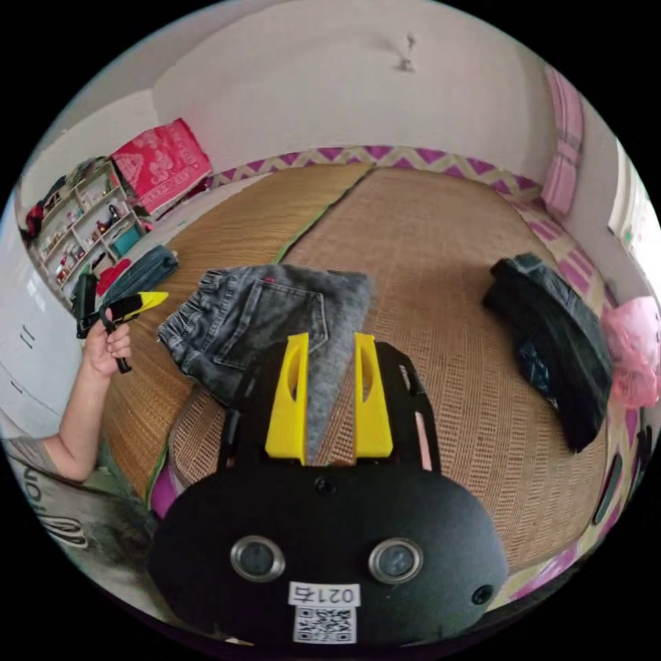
Operator: Check if the spot at pixel (176, 209) is closer to camera than the spot at pixel (491, 415).
Robot: no
Operator: How long would a straight line from the spot at pixel (431, 228) to the spot at pixel (176, 209) be, in mm? Just the number.
Robot: 2873
Operator: Estimate the distance between the camera and the spot at pixel (192, 250). In mm, please. Just the number.
Robot: 747
Operator: Can you see whether the spot at pixel (420, 191) or the spot at pixel (431, 228) is farther from the camera?
Robot: spot at pixel (420, 191)
Operator: Are the camera and the spot at pixel (168, 240) separated by more than 450 mm?
Robot: yes
Operator: I need the actual distance from the spot at pixel (420, 191) to the spot at pixel (168, 240), not the on-screen one. In mm, please. Just the number.
Robot: 1672
Operator: How far does the spot at pixel (432, 259) lie from the point of view of this shot, in mm? Just the number.
Robot: 476
